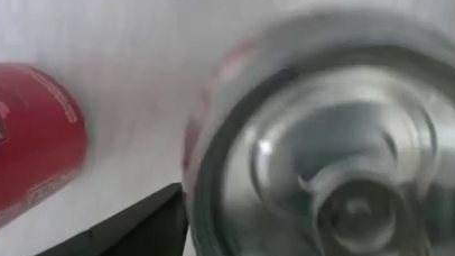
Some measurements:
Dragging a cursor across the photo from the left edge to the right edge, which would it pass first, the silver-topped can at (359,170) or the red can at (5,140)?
the red can
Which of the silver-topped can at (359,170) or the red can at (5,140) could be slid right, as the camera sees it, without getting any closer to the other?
the silver-topped can
